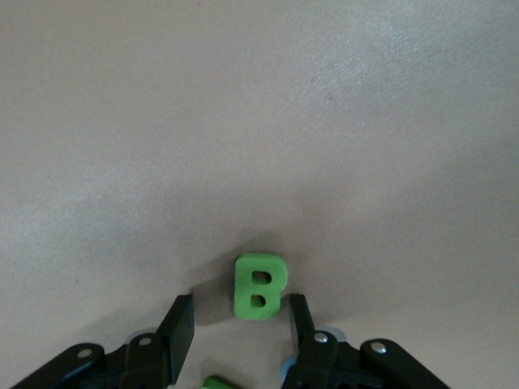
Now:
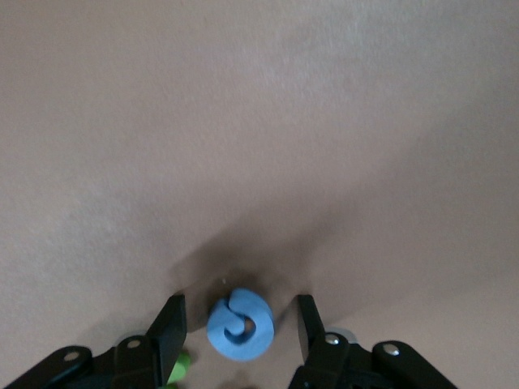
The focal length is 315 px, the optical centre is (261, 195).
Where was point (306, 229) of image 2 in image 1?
[389, 301]
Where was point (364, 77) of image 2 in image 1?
[469, 171]
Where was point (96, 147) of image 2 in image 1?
[206, 197]
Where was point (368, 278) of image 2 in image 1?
[439, 354]
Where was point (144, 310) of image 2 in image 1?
[222, 351]
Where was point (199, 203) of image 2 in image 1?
[293, 262]
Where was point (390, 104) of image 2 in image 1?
[489, 199]
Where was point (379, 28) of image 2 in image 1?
[492, 129]
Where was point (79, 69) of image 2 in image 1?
[204, 124]
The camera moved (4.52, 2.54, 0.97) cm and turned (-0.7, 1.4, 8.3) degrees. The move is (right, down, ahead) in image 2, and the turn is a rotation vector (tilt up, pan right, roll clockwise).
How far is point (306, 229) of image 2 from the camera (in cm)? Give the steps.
Same point in image 1: (389, 301)
Lens distortion: small
Corrected for the turn = (389, 301) rotated by (0.7, -1.4, -8.3) degrees = (393, 277)
Disparity in x = 393 − 306 = 87 px
Pixels from centre = 393 − 261 = 132 px
Depth = (focal length × move right − pixels from centre × move ahead) ÷ disparity = (315 × 4.52 − 132 × 0.97) ÷ 87 = (1423.8 − 128.04) ÷ 87 = 1295.76 ÷ 87 = 14.9 cm
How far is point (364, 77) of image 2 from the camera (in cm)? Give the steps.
Same point in image 1: (469, 171)
Lens distortion: small
Corrected for the turn = (469, 171) rotated by (0.7, -1.4, -8.3) degrees = (453, 139)
Disparity in x = 453 − 364 = 89 px
Pixels from centre = 453 − 261 = 192 px
Depth = (focal length × move right − pixels from centre × move ahead) ÷ disparity = (315 × 4.52 − 192 × 0.97) ÷ 89 = (1423.8 − 186.24) ÷ 89 = 1237.56 ÷ 89 = 13.9 cm
